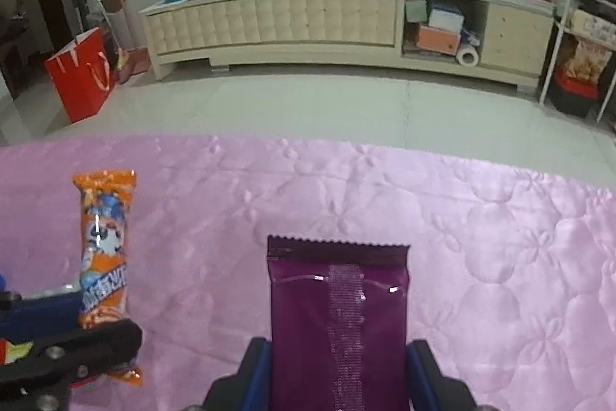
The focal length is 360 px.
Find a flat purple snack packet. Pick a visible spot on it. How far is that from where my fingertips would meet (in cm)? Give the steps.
Where the fingertips would meet: at (341, 354), depth ≈ 12.9 cm
Flat purple snack packet: at (338, 326), depth ≈ 12.0 cm
Ahead = object depth - fingertip depth = 12.0 - 12.9 = -0.9 cm
Right of the fingertips ≈ -0.1 cm
Down from the fingertips ≈ -1.2 cm
Distance = sqrt(ahead^2 + right^2 + down^2) = sqrt((-0.9)^2 + (-0.1)^2 + (-1.2)^2) = 1.5 cm
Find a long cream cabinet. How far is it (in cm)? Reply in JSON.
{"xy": [309, 16], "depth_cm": 113.8}
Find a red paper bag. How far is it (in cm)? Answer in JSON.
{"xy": [84, 78], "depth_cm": 114.3}
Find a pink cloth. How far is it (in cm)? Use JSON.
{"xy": [571, 268], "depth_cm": 22.3}
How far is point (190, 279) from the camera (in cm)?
22.8
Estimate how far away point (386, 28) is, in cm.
114.1
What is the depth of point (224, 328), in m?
0.207
